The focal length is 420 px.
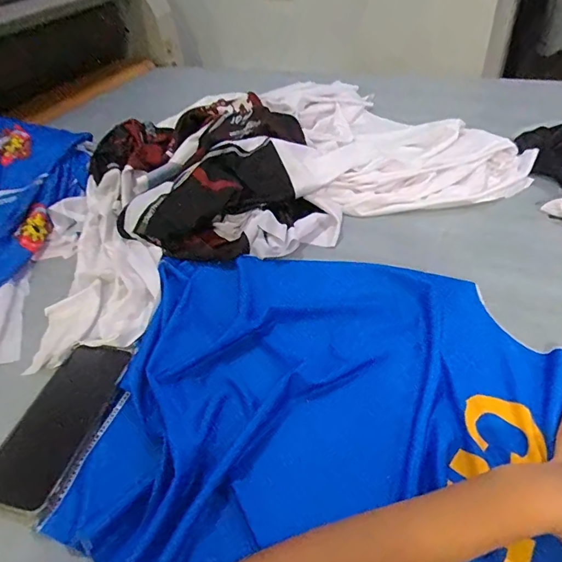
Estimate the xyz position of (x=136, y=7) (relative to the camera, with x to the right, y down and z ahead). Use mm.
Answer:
(-392, -744, 1154)

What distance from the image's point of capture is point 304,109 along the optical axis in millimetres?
828

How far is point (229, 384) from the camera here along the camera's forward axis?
0.423m

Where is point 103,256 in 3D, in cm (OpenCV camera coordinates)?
(-25.5, -3.5, 60.8)

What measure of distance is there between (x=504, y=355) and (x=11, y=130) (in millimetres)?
833

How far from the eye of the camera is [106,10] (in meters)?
1.251

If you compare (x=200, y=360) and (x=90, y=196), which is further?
(x=90, y=196)

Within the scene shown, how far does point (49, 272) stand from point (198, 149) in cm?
28.5

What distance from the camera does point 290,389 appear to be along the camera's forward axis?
413 mm

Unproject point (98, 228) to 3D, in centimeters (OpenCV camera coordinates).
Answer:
(-27.4, -7.9, 63.8)

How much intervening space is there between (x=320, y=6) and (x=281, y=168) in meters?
1.046

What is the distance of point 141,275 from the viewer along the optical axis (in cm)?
54.4

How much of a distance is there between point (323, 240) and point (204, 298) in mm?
190

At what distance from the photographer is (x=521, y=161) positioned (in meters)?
0.669

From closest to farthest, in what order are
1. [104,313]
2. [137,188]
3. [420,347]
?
1. [420,347]
2. [104,313]
3. [137,188]

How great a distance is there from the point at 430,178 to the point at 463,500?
47.4 centimetres

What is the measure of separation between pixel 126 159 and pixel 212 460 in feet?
1.550

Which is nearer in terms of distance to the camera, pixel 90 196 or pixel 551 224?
pixel 551 224

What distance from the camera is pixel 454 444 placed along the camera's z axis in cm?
36.6

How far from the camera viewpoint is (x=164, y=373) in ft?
1.432

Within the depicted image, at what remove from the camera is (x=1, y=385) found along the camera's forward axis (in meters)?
0.473

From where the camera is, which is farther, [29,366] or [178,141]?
[178,141]

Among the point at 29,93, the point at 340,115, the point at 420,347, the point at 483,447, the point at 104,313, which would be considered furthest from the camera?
the point at 29,93
